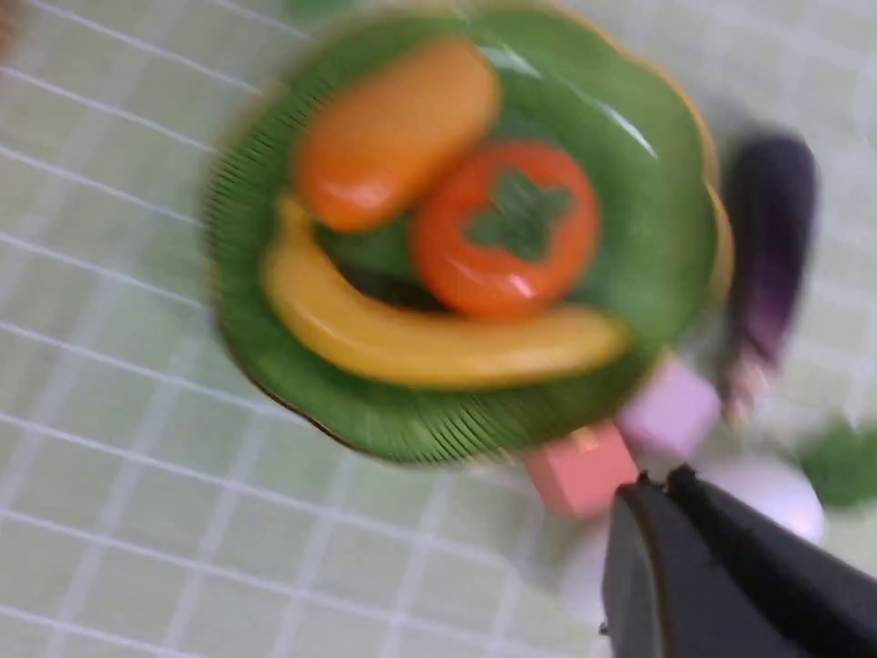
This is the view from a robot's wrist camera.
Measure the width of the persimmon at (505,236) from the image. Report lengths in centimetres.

7.9 centimetres wide.

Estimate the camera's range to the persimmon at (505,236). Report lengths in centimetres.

31.7 centimetres or so.

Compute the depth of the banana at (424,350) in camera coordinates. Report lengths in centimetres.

32.9 centimetres, roughly.

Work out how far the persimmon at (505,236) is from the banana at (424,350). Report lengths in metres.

Around 0.054 metres, point to point.

